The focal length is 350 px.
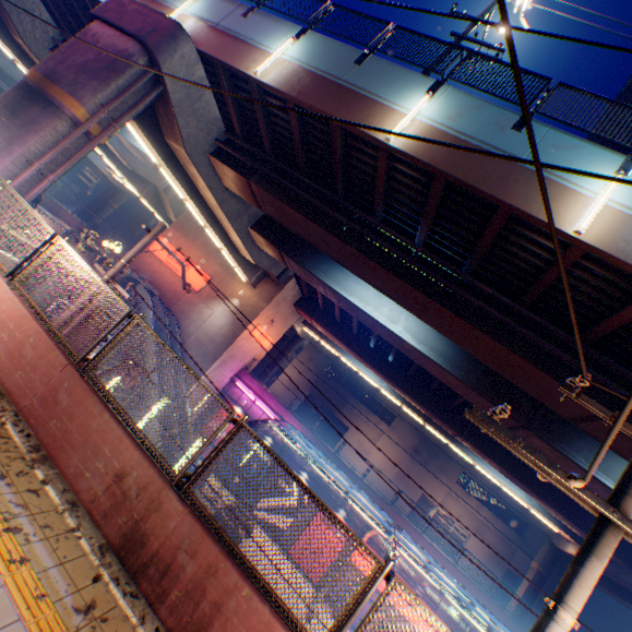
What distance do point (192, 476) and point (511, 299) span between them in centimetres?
1006

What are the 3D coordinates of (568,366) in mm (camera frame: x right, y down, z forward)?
(7041, 1384, 9897)

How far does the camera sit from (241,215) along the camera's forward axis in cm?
1848

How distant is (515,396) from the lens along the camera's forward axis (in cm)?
1481

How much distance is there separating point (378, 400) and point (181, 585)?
4459cm

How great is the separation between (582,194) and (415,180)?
3.98m

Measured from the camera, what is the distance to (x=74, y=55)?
1128 centimetres

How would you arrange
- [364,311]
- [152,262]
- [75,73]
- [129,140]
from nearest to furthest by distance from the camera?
[75,73] < [364,311] < [129,140] < [152,262]

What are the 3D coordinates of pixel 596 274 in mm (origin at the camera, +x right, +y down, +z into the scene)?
(6663, -1002, 8356)

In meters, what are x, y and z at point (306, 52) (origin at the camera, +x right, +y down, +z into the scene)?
(-0.32, -8.32, 10.77)

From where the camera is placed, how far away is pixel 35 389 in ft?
17.9

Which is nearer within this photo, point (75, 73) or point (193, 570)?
point (193, 570)

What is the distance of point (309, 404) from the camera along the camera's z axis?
5000cm

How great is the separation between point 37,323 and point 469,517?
48.1m

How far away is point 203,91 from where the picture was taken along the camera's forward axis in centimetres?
1267

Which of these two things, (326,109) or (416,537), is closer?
(326,109)

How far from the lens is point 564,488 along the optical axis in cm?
366

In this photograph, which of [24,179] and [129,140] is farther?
[129,140]

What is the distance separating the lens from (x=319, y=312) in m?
29.4

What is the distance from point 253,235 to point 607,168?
16109 millimetres

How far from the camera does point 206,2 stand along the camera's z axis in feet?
41.1

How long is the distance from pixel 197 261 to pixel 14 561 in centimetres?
2692

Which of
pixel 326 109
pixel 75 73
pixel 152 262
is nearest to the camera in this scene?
pixel 326 109
